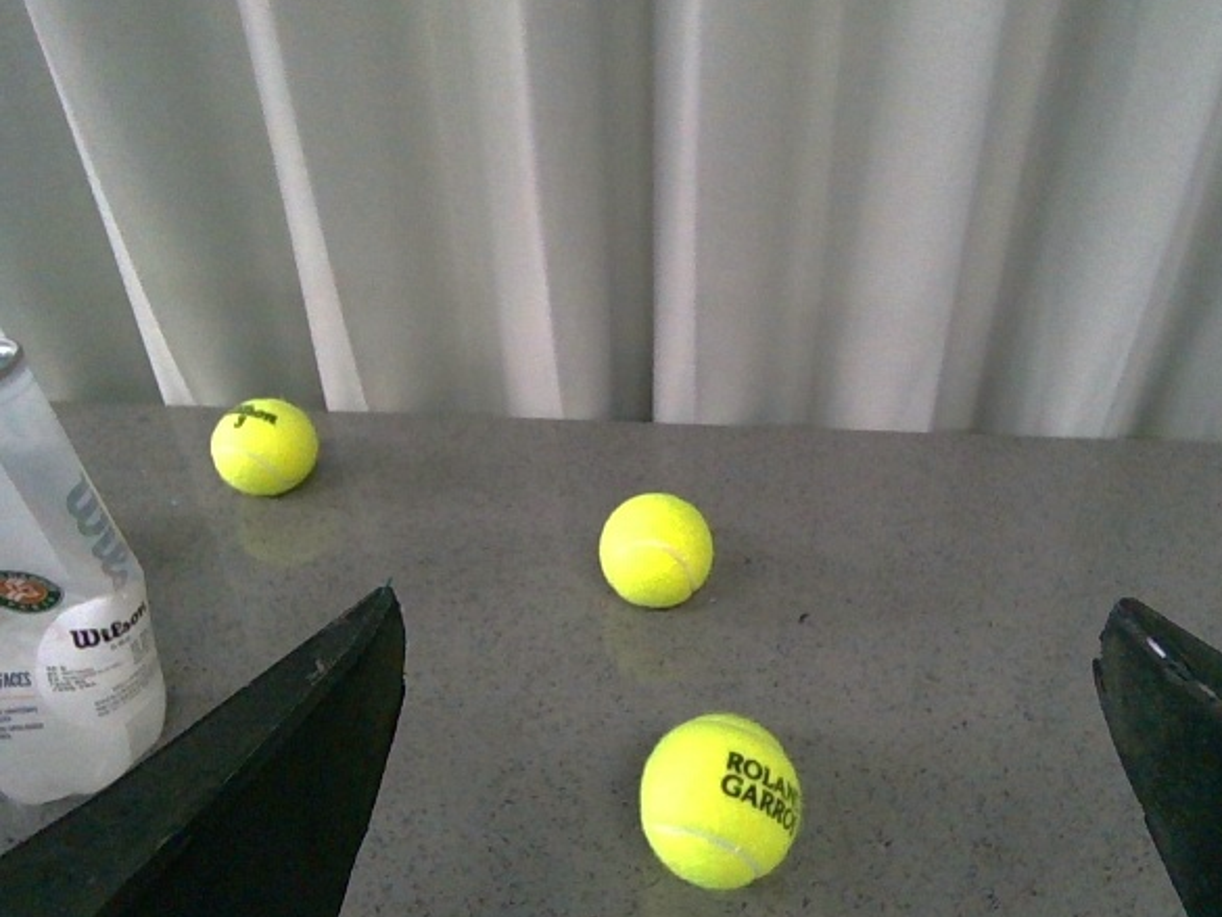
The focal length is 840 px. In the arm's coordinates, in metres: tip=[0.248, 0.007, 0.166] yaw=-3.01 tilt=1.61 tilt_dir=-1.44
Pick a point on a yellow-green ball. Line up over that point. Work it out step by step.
Yellow-green ball: pixel (721, 798)
Going straight down, the gripper lands: below the picture
Offset right in the picture: about 0.006 m
Offset up in the picture: about 0.138 m
Picture right, in the arm's axes = (cos(yaw), sin(yaw)) = (cos(-3.01), sin(-3.01)) = (-0.991, -0.131)
Picture up, in the arm's axes = (-sin(yaw), cos(yaw)) = (0.131, -0.991)
Move = offset right * picture right + offset up * picture up = 0.006 * (-0.991, -0.131) + 0.138 * (0.131, -0.991) = (0.012, -0.138) m
Target = tip + move = (0.248, 0.007) + (0.012, -0.138) = (0.260, -0.131) m
Distance to move = sqrt(0.012^2 + (-0.138)^2) = 0.139 m
Lined up before the move (within 0.02 m)? 0.139 >= 0.02, so no
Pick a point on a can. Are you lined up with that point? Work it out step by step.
Can: pixel (65, 631)
Going straight down, the gripper lands: below the picture
Offset right in the picture: about -0.263 m
Offset up in the picture: about 0.185 m
Picture right, in the arm's axes = (cos(yaw), sin(yaw)) = (cos(-3.01), sin(-3.01)) = (-0.991, -0.131)
Picture up, in the arm's axes = (-sin(yaw), cos(yaw)) = (0.131, -0.991)
Move = offset right * picture right + offset up * picture up = -0.263 * (-0.991, -0.131) + 0.185 * (0.131, -0.991) = (0.285, -0.149) m
Target = tip + move = (0.248, 0.007) + (0.285, -0.149) = (0.533, -0.142) m
Distance to move = sqrt(0.285^2 + (-0.149)^2) = 0.322 m
Lined up (within 0.02 m)? 0.322 >= 0.02, so no
